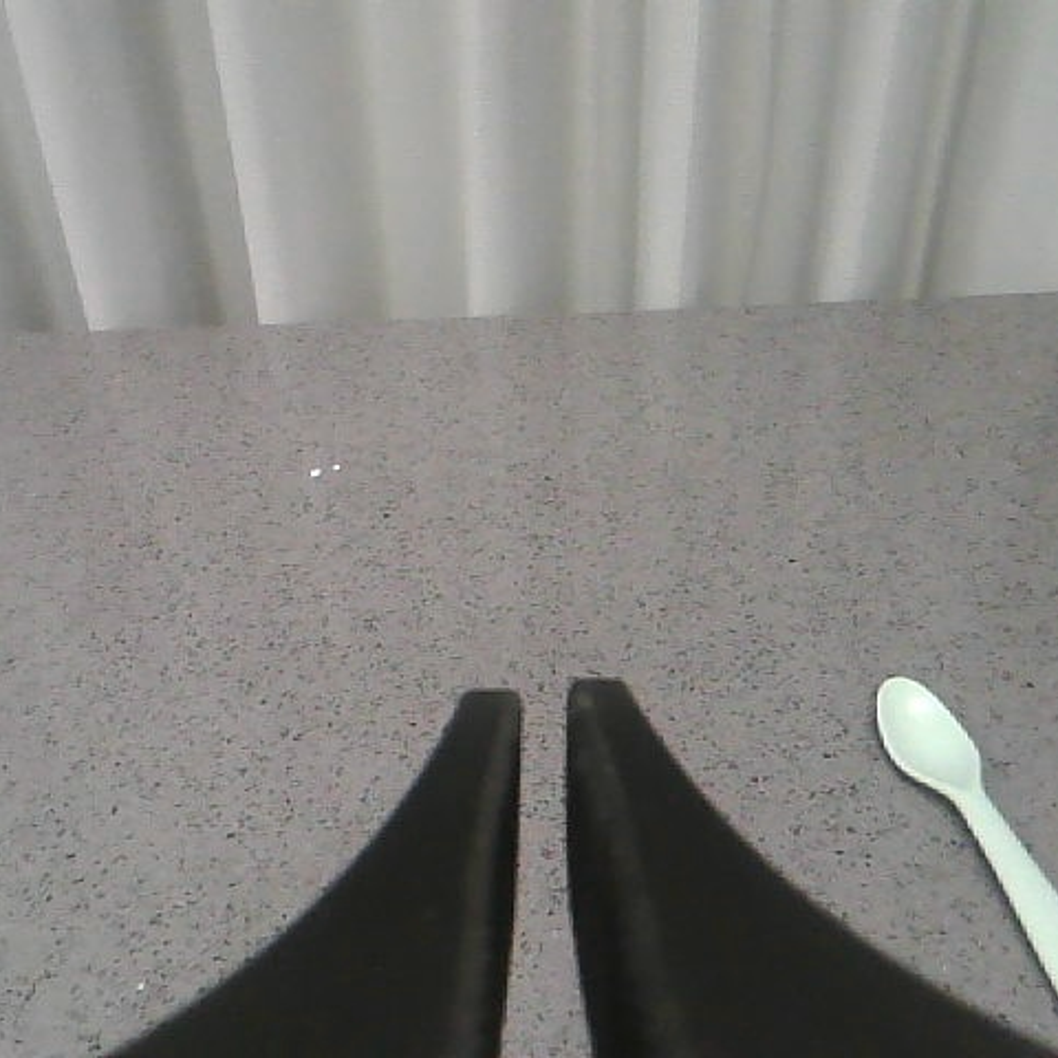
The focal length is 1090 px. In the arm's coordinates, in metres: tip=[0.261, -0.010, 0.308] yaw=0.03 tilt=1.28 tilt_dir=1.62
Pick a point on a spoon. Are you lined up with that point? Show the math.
Spoon: pixel (926, 743)
Where the gripper would land, going straight down: below the image
Offset right in the image ≈ 0.146 m
Offset up in the image ≈ 0.191 m
Image right, in the arm's axes = (cos(yaw), sin(yaw)) = (cos(0.03), sin(0.03)) = (1.000, 0.030)
Image up, in the arm's axes = (-sin(yaw), cos(yaw)) = (-0.030, 1.000)
Move = offset right * image right + offset up * image up = 0.146 * (1.000, 0.030) + 0.191 * (-0.030, 1.000) = (0.140, 0.195) m
Goal = tip + move = (0.261, -0.010) + (0.140, 0.195) = (0.401, 0.185) m
Length of the move = sqrt(0.140^2 + 0.195^2) = 0.240 m
Lined up (within 0.02 m)? 0.240 >= 0.02, so no
